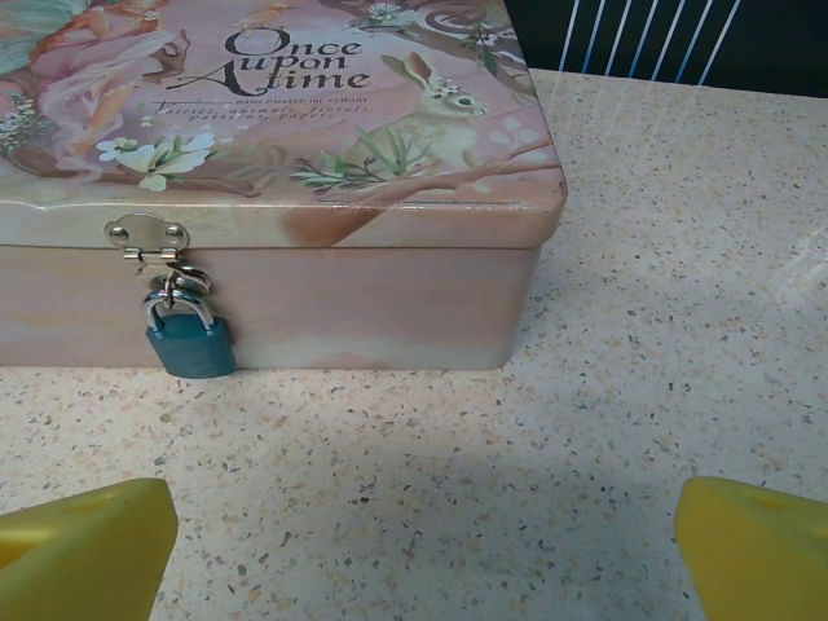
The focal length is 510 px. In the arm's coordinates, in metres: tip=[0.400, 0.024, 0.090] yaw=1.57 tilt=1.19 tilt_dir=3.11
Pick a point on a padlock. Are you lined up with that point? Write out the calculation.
Padlock: at (190, 343)
Spot straight below the gripper: (410, 604)
Gap right in the image ≈ -0.076 m
Gap up in the image ≈ 0.071 m
Image right, in the arm's axes = (cos(yaw), sin(yaw)) = (cos(1.57), sin(1.57)) = (0.001, 1.000)
Image up, in the arm's axes = (-sin(yaw), cos(yaw)) = (-1.000, 0.001)
Move = gap right × image right + gap up × image up = -0.076 × (0.001, 1.000) + 0.071 × (-1.000, 0.001) = (-0.071, -0.076) m
Target = tip + move = (0.400, 0.024) + (-0.071, -0.076) = (0.329, -0.052) m
Distance to move = √((-0.071)² + (-0.076)²) = 0.104 m
Lined up (within 0.02 m)? 0.104 ≥ 0.02, so no
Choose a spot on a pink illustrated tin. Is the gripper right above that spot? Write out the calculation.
Pink illustrated tin: at (334, 167)
Spot straight below the gripper: (410, 604)
Gap right in the image ≈ -0.025 m
Gap up in the image ≈ 0.097 m
Image right, in the arm's axes = (cos(yaw), sin(yaw)) = (cos(1.57), sin(1.57)) = (0.001, 1.000)
Image up, in the arm's axes = (-sin(yaw), cos(yaw)) = (-1.000, 0.001)
Move = gap right × image right + gap up × image up = -0.025 × (0.001, 1.000) + 0.097 × (-1.000, 0.001) = (-0.097, -0.025) m
Target = tip + move = (0.400, 0.024) + (-0.097, -0.025) = (0.303, -0.001) m
Distance to move = √((-0.097)² + (-0.025)²) = 0.100 m
Lined up (within 0.02 m)? 0.100 ≥ 0.02, so no
